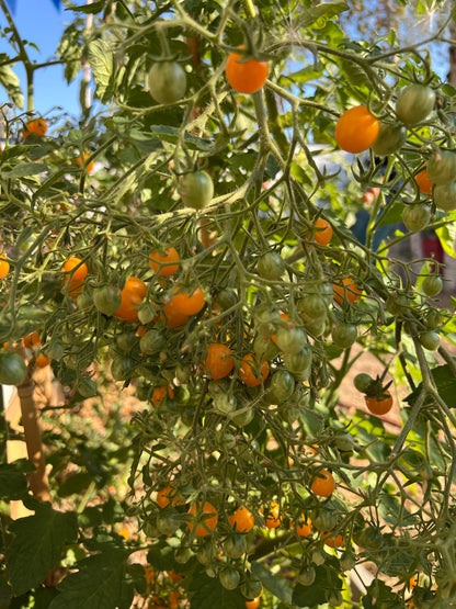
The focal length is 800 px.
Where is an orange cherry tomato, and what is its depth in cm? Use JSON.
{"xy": [356, 130], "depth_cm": 43.9}
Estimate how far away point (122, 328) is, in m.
0.53
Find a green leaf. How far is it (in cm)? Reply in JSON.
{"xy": [38, 545], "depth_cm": 65.7}
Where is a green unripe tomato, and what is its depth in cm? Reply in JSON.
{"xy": [167, 81], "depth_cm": 38.1}
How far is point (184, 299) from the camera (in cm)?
45.9
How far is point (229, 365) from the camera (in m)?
0.47
